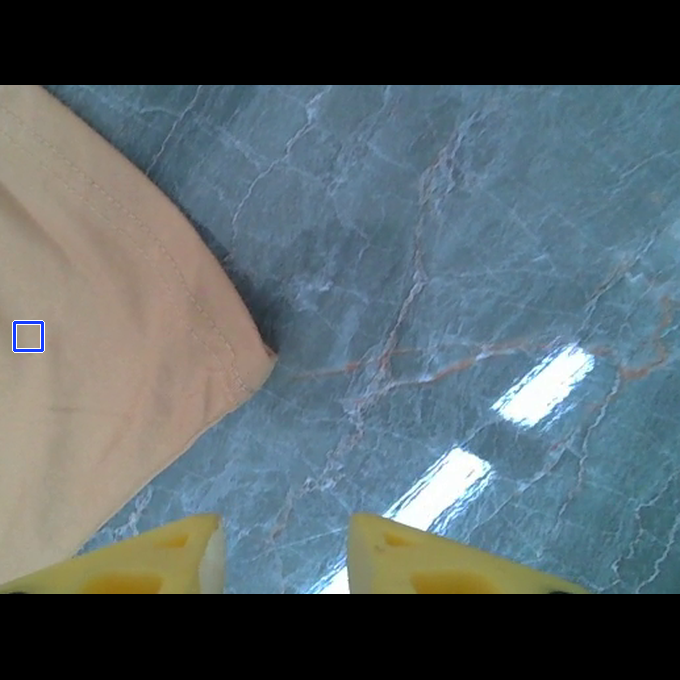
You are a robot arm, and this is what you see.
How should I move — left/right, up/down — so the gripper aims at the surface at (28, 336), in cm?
8.5 cm left / 0.1 cm up.

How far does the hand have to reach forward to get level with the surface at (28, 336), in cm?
8.5 cm.

